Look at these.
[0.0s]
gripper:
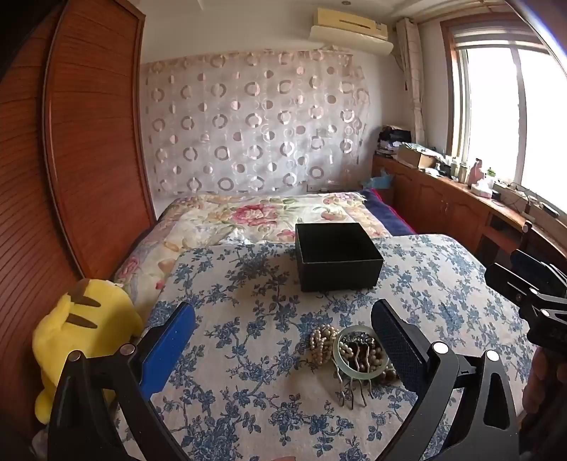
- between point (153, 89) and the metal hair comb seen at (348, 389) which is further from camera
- point (153, 89)
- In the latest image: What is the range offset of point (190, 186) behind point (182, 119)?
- about 0.35 m
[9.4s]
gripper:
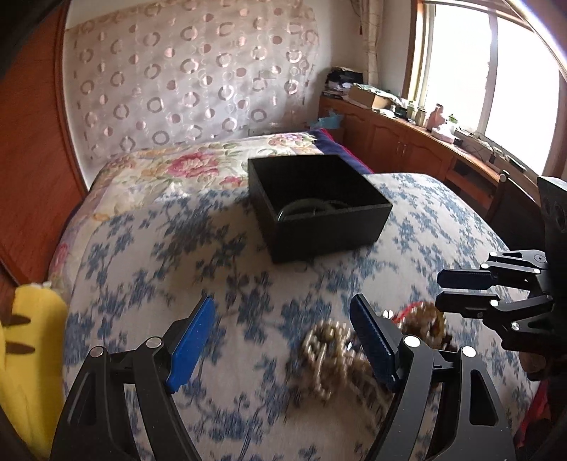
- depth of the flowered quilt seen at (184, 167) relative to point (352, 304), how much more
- about 0.86 m
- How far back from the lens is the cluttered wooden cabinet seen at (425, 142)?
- about 1.07 m
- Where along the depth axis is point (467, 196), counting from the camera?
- about 0.95 m
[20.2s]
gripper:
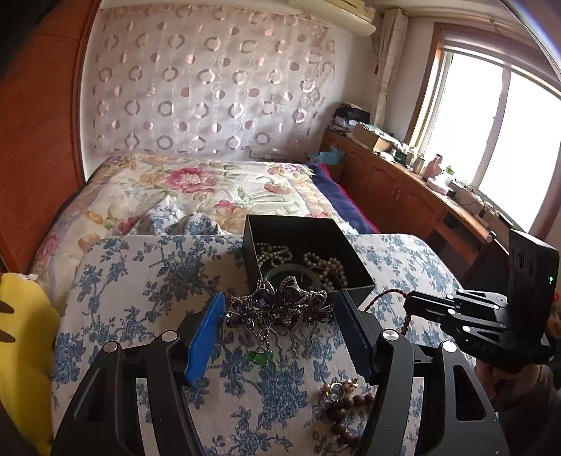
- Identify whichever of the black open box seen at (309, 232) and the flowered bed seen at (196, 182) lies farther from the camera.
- the flowered bed
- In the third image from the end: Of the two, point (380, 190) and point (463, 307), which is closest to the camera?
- point (463, 307)
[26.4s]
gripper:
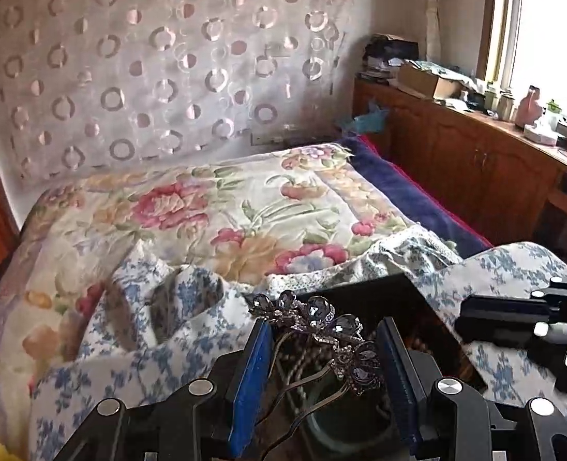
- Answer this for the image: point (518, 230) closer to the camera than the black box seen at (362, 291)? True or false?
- false
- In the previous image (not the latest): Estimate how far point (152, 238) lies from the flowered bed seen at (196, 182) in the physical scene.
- about 0.81 m
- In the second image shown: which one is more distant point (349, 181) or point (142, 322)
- point (349, 181)
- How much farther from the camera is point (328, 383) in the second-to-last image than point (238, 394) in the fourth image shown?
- 0.10 m
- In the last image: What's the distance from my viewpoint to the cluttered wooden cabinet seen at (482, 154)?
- about 1.25 m
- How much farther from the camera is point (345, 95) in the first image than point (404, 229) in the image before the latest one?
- 0.43 m
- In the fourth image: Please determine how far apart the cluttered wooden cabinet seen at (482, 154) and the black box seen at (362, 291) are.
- about 1.38 m
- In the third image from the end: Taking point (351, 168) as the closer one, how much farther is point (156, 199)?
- about 0.47 m
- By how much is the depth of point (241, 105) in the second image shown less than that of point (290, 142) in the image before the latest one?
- 0.32 m
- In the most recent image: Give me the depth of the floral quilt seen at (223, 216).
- about 0.97 m
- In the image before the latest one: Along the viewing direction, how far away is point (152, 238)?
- about 0.27 m
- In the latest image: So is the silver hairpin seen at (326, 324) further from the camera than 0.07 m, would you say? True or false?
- true
